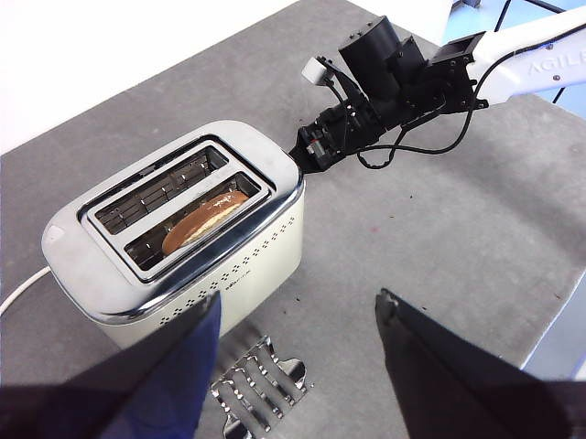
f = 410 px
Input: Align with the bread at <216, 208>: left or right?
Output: left
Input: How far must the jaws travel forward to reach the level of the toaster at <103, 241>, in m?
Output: about 0.241 m
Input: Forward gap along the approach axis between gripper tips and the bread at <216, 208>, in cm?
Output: about 27.8 cm
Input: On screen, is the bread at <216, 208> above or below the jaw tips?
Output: above
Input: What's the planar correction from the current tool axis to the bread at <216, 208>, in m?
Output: 0.083 m left / 0.063 m down
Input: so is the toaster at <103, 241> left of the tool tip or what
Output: yes
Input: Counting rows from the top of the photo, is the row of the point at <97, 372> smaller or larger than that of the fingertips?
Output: larger
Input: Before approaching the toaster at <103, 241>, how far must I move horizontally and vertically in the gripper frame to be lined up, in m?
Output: 0.182 m left / 0.083 m down
